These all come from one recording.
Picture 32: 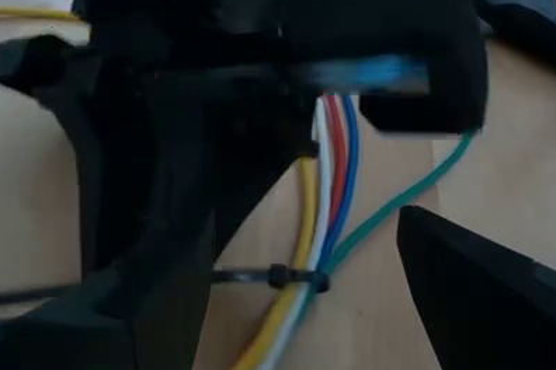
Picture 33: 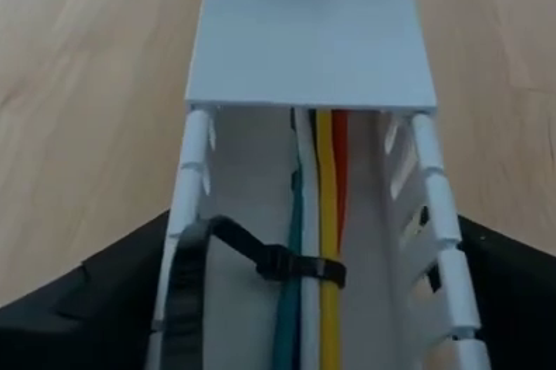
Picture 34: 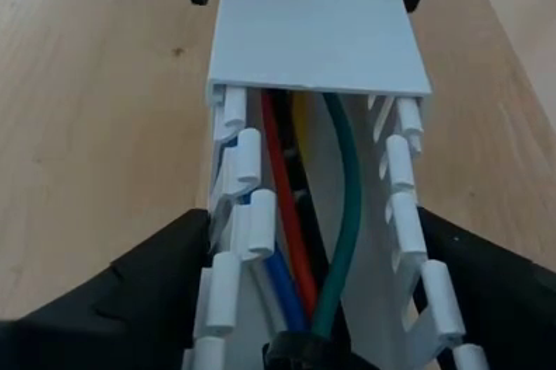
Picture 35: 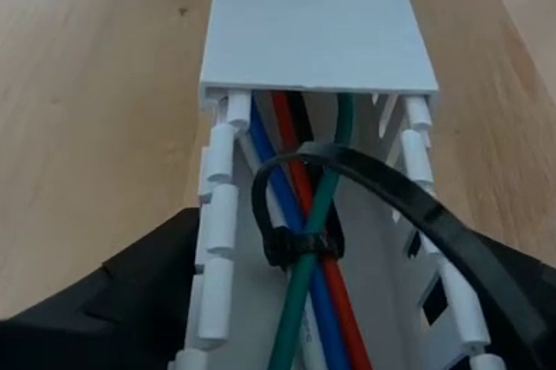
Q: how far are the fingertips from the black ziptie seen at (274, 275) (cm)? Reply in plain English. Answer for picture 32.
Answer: Looks like 7.6 cm.
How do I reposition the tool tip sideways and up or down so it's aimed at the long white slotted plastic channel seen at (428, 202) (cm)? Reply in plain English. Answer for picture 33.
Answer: Shift it 2.1 cm to the right and 1.5 cm up.
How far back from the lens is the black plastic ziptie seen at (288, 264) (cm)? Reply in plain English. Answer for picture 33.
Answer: 10.7 cm from the camera.
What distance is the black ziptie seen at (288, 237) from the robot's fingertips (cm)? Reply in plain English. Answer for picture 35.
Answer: I'd put it at 0.8 cm.
